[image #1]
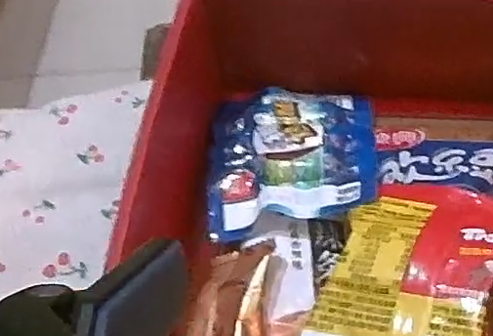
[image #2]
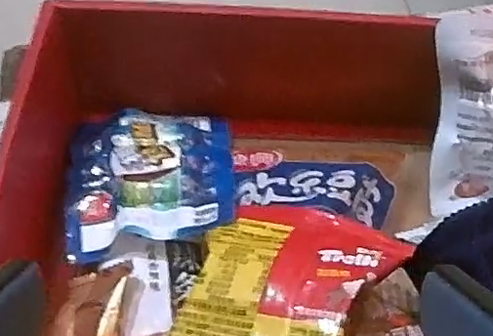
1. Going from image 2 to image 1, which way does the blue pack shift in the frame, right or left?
right
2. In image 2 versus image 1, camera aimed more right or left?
right
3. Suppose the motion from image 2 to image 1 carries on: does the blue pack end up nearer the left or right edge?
right
